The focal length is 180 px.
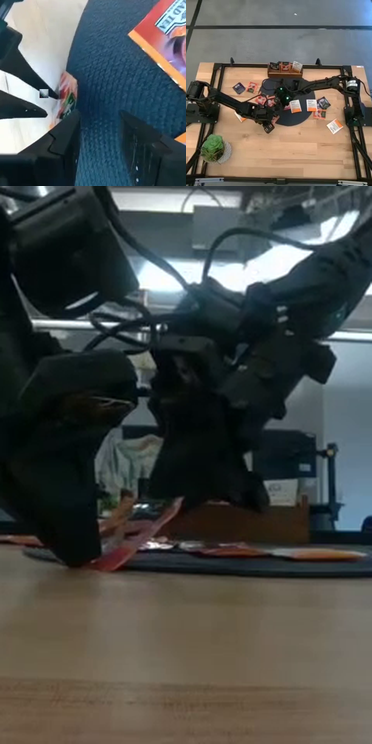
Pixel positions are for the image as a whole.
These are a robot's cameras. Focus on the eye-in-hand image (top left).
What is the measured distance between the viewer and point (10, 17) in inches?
9.22

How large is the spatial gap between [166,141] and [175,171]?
0.015 m

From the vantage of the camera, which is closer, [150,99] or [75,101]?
[150,99]

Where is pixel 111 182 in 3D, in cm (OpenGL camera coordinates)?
(1.5, -7.2, -14.5)

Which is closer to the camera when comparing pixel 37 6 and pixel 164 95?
pixel 164 95

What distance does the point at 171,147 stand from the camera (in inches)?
2.55

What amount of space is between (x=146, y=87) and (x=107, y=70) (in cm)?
3.4

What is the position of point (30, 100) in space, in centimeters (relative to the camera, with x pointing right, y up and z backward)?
(-7.5, -0.9, -21.0)

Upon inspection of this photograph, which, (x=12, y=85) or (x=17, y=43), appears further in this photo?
(x=12, y=85)

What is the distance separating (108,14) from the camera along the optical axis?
146 mm

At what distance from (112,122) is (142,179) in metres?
0.069

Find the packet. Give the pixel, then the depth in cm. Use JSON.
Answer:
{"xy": [67, 97], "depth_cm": 17.2}

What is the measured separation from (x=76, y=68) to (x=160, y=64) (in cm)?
7.5

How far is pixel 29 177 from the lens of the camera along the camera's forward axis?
35mm

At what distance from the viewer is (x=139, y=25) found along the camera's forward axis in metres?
0.131

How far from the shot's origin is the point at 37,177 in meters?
0.035

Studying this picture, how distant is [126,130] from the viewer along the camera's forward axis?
0.094 metres

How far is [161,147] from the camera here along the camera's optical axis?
0.064 m
